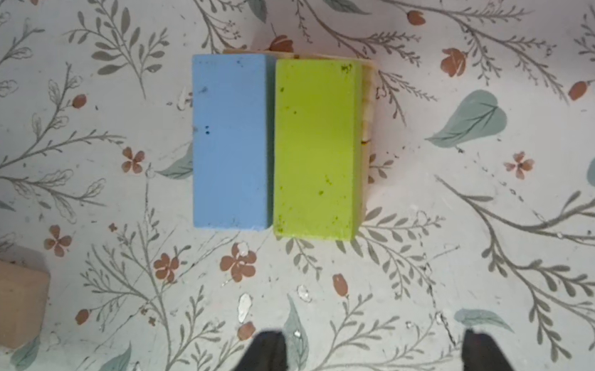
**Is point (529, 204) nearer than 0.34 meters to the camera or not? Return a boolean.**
true

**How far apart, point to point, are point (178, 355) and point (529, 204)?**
0.175 meters

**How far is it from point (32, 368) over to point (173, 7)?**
0.181 meters

